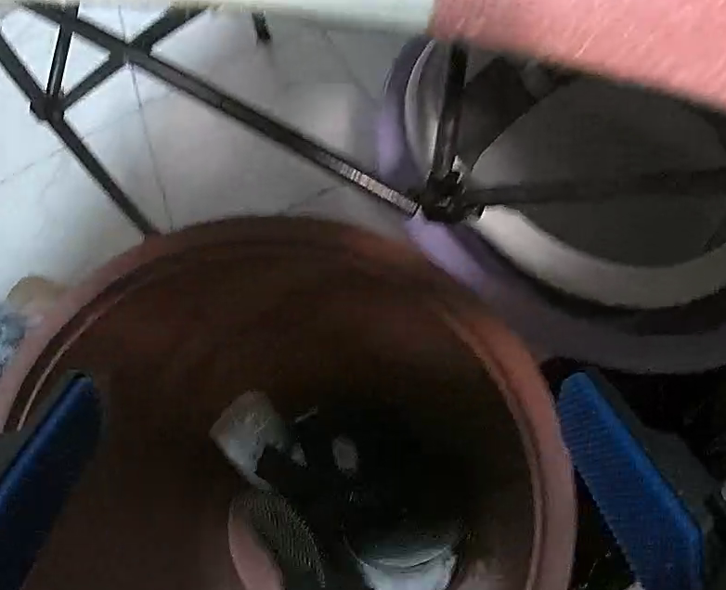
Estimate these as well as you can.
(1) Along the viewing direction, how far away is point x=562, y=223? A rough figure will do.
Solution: 15 inches
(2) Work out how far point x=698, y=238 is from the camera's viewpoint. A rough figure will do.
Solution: 14 inches
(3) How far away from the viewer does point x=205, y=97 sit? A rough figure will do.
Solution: 12 inches
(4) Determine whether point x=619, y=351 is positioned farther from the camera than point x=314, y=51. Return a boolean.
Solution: False
